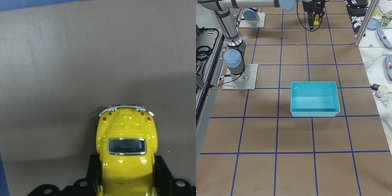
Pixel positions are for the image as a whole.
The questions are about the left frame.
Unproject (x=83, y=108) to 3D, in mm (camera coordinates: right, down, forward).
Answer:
(-12, 8, 158)

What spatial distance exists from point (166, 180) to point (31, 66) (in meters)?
0.130

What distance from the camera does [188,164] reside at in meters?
0.154

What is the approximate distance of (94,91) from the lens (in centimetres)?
15.4

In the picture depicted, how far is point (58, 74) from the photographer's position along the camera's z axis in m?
0.156

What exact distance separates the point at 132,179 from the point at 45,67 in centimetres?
10.6

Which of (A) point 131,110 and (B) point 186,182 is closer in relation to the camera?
(B) point 186,182

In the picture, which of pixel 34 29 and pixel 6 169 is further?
pixel 6 169

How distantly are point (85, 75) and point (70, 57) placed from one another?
0.019 meters

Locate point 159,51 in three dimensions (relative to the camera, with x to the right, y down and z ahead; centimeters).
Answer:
(4.7, -3.6, 14.1)

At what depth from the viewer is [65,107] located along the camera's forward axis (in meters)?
0.161

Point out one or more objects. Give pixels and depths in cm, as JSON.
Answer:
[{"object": "car", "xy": [126, 155], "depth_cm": 12.0}]

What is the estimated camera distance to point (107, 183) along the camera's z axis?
119 mm

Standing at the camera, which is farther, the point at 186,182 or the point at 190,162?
the point at 190,162

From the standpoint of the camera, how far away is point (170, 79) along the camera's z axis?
144 millimetres

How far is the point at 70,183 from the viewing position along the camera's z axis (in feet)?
0.571

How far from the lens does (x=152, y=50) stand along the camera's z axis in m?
0.141

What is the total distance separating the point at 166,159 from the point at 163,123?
0.032 m
